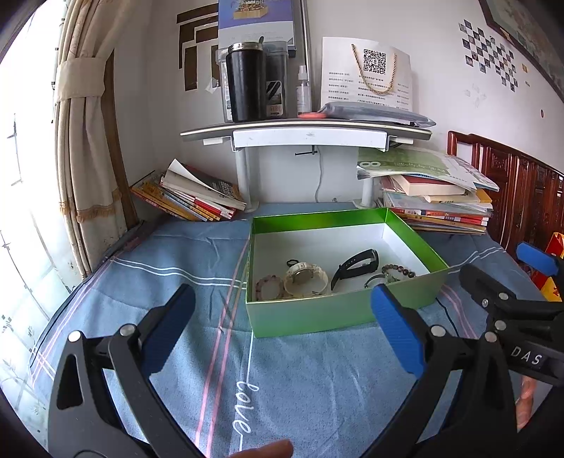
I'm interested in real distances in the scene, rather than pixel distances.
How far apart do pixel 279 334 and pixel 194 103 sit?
632mm

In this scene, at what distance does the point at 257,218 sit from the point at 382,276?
24.5 cm

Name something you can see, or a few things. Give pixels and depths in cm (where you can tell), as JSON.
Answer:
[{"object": "black watch", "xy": [356, 266], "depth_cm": 36.5}, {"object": "white shelf", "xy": [307, 132], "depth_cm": 30.7}, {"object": "green box", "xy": [317, 315], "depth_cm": 23.5}, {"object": "black tumbler", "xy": [246, 83], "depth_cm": 32.3}, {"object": "paper bag", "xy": [367, 74], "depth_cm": 38.0}, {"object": "pink bead bracelet", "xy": [270, 286]}]

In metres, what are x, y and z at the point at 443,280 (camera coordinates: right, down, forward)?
(0.234, 0.083, 0.241)

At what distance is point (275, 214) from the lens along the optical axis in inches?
23.52

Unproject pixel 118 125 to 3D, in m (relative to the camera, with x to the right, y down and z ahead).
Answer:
(-0.451, -0.270, 0.425)

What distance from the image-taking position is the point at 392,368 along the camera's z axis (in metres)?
0.190

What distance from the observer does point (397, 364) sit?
0.194 m

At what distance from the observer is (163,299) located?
0.307 metres

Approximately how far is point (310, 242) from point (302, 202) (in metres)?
0.272

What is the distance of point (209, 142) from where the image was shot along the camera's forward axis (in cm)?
35.1

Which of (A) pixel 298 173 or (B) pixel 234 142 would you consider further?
(A) pixel 298 173

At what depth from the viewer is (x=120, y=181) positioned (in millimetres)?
436

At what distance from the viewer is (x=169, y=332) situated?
0.254ft

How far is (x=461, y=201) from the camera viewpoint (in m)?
0.363

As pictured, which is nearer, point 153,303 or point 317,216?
point 153,303

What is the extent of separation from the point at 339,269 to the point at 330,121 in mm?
234
